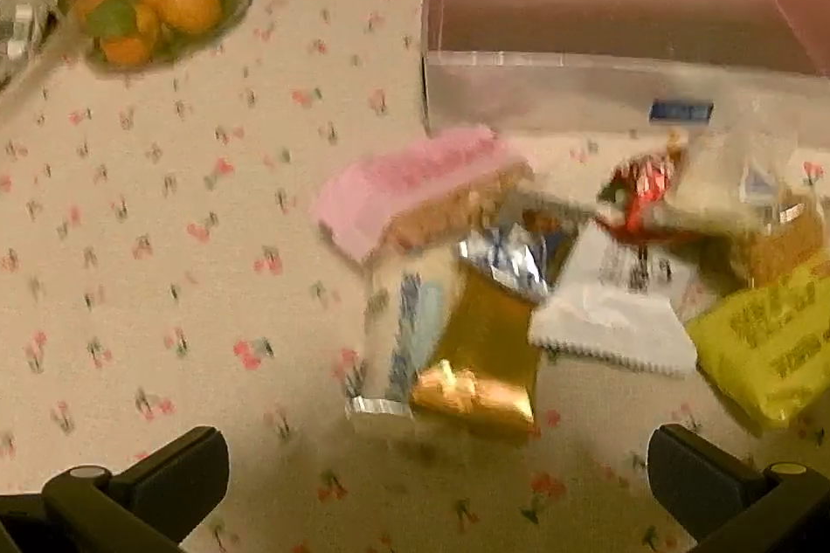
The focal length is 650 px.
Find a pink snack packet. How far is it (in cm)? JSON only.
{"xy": [411, 197], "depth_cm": 24.5}
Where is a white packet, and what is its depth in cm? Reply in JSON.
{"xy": [615, 299], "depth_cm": 23.3}
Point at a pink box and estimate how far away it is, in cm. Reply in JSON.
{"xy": [562, 15], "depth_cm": 37.5}
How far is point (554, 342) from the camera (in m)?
0.231
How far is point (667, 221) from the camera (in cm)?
22.0
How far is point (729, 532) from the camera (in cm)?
7.4
